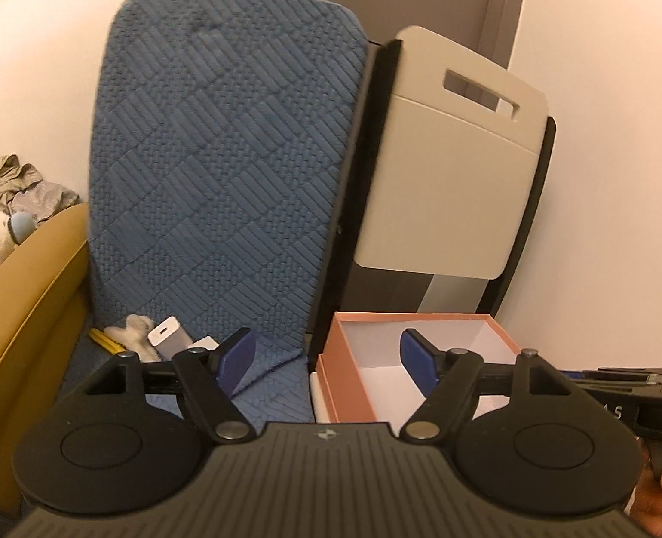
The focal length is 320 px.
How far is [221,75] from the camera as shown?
317 mm

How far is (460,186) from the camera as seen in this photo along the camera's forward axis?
46.5cm

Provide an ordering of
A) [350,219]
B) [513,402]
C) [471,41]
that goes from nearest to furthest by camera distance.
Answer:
1. [513,402]
2. [350,219]
3. [471,41]

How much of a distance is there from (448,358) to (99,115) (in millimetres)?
441

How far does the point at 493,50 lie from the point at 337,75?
71.0 centimetres

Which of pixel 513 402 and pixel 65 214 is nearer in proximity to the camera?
pixel 513 402

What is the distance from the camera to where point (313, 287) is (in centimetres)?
50.5

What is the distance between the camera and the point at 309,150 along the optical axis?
1.346ft

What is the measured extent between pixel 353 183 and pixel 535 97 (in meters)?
0.366

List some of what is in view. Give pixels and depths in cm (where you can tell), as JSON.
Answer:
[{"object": "blue quilted cover", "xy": [226, 161], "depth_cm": 39.3}, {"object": "yellow bin", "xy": [41, 269]}, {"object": "beige folding panel", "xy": [449, 161], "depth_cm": 44.1}]

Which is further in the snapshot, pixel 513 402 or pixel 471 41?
pixel 471 41

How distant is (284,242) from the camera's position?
1.521 feet

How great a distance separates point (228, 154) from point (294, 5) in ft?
0.690

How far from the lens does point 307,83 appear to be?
36.0 cm

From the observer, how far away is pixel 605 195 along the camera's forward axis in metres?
0.453

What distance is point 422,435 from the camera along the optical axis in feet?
0.197

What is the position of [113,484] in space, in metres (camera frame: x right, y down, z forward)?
(-0.040, 0.040, 0.039)

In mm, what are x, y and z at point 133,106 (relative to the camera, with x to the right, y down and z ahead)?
(-241, -195, 301)
